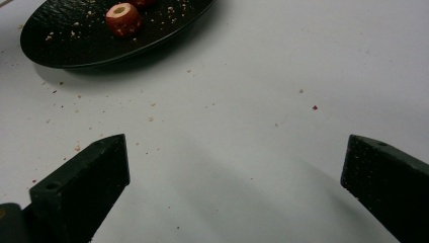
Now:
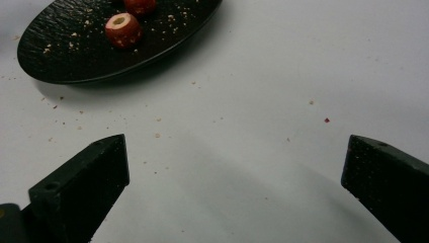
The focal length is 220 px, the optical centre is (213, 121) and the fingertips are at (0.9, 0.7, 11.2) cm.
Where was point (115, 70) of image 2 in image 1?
[113, 56]
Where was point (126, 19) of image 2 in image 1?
[126, 8]
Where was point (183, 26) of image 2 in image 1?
[181, 17]
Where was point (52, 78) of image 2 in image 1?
[52, 62]
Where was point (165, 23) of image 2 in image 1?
[164, 15]
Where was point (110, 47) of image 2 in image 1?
[110, 36]
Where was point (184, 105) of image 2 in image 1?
[179, 92]
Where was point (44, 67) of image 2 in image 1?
[45, 52]
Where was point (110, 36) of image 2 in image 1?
[110, 25]
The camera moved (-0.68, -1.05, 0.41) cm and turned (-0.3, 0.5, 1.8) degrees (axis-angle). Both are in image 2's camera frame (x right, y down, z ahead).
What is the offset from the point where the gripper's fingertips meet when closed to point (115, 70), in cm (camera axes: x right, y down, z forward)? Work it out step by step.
Same point in image 1: (113, 56)
Lens distortion: small
Corrected for the turn = (113, 56) rotated by (0.3, -0.5, -1.8) degrees = (108, 58)
Parallax in y = 58 - 70 = -12 px
Pixels from centre = 58 - 121 = -63 px
Depth = (focal length * move down - pixels from centre * move ahead) / parallax = (220 * (-1.05) - (-63) * 0.41) / (-12) = (-231 - (-25.83)) / (-12) = -205.17 / (-12) = 17.1 cm
Right of the camera = (x - centre x) * depth / focal length = (115 - 213) * 17.1 / 220 = -7.6 cm
Down from the camera = (y - centre y) * depth / focal length = (70 - 121) * 17.1 / 220 = -4.0 cm
From the fingertips = (right, down, depth) - fingertips = (-7.6, -4.0, 17.1) - (0.9, 0.7, 11.2) = (-8.5, -4.7, 5.9) cm
Between the fingers? no
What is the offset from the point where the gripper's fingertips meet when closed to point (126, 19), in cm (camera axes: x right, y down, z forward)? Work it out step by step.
Same point in image 1: (126, 8)
Lens distortion: small
Corrected for the turn = (126, 8) rotated by (0.3, -0.5, -1.8) degrees = (120, 9)
Parallax in y = 9 - 19 = -10 px
Pixels from centre = 9 - 121 = -112 px
Depth = (focal length * move down - pixels from centre * move ahead) / parallax = (220 * (-1.05) - (-112) * 0.41) / (-10) = (-231 - (-45.92)) / (-10) = -185.08 / (-10) = 18.5 cm
Right of the camera = (x - centre x) * depth / focal length = (126 - 213) * 18.5 / 220 = -7.3 cm
Down from the camera = (y - centre y) * depth / focal length = (19 - 121) * 18.5 / 220 = -8.6 cm
From the fingertips = (right, down, depth) - fingertips = (-7.3, -8.6, 18.5) - (0.9, 0.7, 11.2) = (-8.2, -9.3, 7.3) cm
Between the fingers? no
